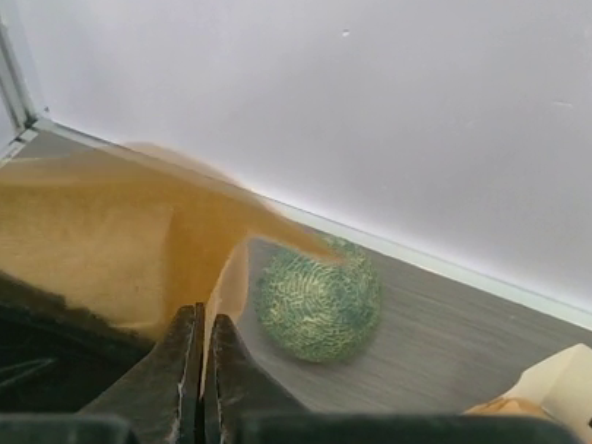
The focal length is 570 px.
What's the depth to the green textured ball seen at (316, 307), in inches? 19.4 in, roughly.
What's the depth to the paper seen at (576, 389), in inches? 16.8 in, roughly.
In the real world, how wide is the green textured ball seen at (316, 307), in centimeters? Just about 11.1 cm.
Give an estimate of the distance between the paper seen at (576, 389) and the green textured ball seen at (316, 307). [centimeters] Approximately 20.4 cm.
